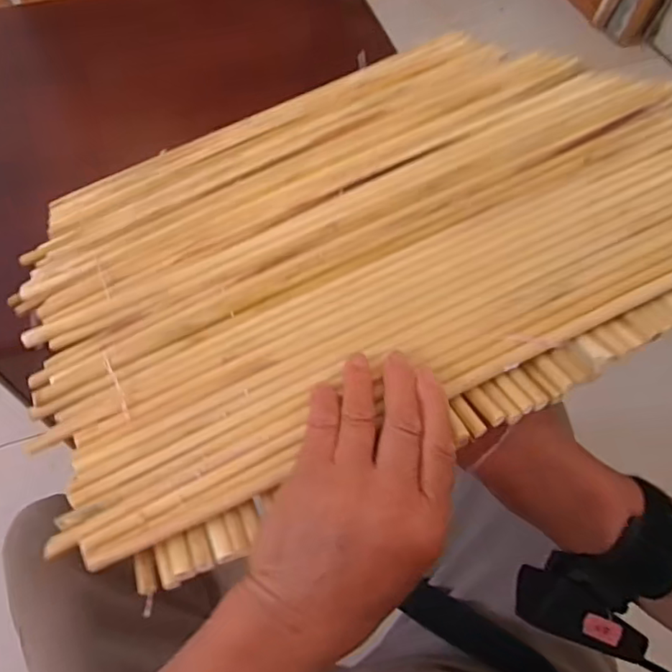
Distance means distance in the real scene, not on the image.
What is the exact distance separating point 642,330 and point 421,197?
0.168 meters

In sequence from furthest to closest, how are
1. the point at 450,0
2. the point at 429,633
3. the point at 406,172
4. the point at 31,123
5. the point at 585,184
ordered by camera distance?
the point at 450,0 → the point at 31,123 → the point at 429,633 → the point at 406,172 → the point at 585,184

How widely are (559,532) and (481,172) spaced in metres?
0.241

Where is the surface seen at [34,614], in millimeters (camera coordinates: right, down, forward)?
(-242, 219, 449)

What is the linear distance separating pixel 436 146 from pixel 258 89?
0.327 metres

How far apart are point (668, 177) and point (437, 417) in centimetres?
23.1

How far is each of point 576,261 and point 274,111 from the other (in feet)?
1.141

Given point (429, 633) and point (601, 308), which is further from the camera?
point (429, 633)

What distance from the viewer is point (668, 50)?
1.310 m

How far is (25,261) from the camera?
46.7 cm

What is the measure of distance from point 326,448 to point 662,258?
0.725 ft

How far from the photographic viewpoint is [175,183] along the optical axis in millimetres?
505

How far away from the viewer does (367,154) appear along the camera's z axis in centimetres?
46.2

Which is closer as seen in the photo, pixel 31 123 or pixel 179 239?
pixel 179 239

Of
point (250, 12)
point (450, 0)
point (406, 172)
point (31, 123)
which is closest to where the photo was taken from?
point (406, 172)

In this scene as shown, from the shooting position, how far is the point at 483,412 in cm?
30.3

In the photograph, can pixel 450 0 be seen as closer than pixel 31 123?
No

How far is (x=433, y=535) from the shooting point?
0.257 metres

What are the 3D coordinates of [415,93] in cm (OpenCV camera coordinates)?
(6.8, -22.1, 50.7)

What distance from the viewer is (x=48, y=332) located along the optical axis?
1.299 ft

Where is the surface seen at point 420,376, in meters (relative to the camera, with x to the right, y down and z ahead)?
(0.041, 0.019, 0.300)

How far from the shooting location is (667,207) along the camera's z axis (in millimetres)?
358

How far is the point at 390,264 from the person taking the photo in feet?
1.217
